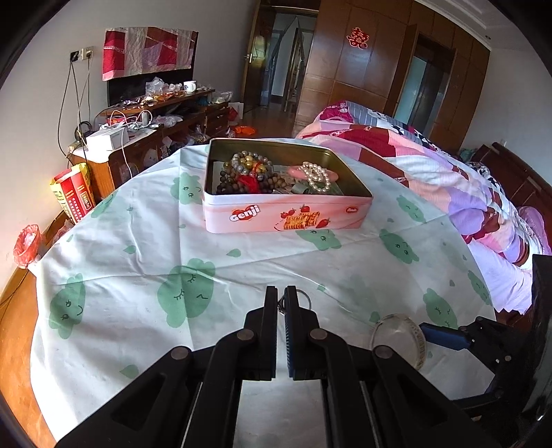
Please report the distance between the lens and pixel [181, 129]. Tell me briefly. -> Seen from the camera, pixel [181, 129] lies at a depth of 126.8 cm.
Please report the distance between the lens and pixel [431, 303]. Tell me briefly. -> Seen from the camera, pixel [431, 303] lies at a depth of 19.2 cm.
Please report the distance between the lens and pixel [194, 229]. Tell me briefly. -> Seen from the camera, pixel [194, 229] lies at a depth of 21.6 cm.
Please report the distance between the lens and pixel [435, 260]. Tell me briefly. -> Seen from the camera, pixel [435, 260] lies at a depth of 24.3 cm.
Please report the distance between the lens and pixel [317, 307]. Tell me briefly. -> Seen from the camera, pixel [317, 307] lies at a depth of 17.8 cm.
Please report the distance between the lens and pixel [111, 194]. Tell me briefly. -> Seen from the camera, pixel [111, 194] lies at a depth of 22.2 cm.
